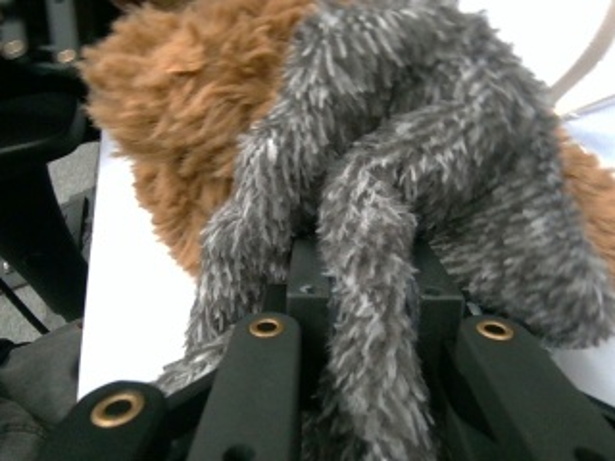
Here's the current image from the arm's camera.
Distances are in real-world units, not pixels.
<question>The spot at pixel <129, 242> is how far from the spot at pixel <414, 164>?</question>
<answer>244mm</answer>
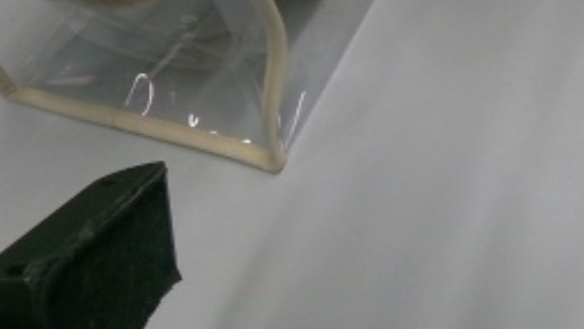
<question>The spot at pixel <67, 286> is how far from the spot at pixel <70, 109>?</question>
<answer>289mm</answer>
